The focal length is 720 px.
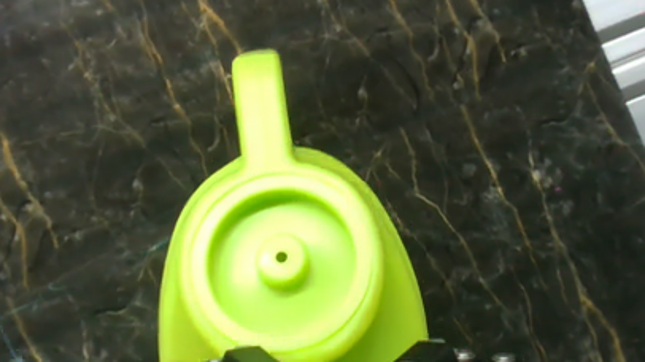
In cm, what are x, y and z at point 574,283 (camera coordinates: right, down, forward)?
(15.8, 6.4, 44.9)

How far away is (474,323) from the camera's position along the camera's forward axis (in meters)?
0.447

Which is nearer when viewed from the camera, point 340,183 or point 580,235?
point 340,183

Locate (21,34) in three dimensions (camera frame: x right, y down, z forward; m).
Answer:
(-0.178, -0.087, 0.432)

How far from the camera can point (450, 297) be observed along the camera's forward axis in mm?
446

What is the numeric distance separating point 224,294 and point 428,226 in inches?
7.74

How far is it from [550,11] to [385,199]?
15.8 cm

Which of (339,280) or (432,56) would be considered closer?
(339,280)

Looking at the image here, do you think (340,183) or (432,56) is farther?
(432,56)

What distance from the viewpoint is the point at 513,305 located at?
44.8cm

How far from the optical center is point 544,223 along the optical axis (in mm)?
447

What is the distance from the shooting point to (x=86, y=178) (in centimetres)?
43.5

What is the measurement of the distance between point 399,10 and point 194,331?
0.810ft

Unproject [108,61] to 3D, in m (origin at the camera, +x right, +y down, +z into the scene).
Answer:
(-0.128, -0.072, 0.434)

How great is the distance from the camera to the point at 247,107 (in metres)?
0.298

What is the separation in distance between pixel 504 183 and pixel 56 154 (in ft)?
0.894

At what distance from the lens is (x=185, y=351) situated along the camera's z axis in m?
0.299

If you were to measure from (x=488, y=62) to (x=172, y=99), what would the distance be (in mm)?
196

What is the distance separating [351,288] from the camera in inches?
10.78

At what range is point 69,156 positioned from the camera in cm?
43.4

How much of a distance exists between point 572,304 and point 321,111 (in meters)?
0.198
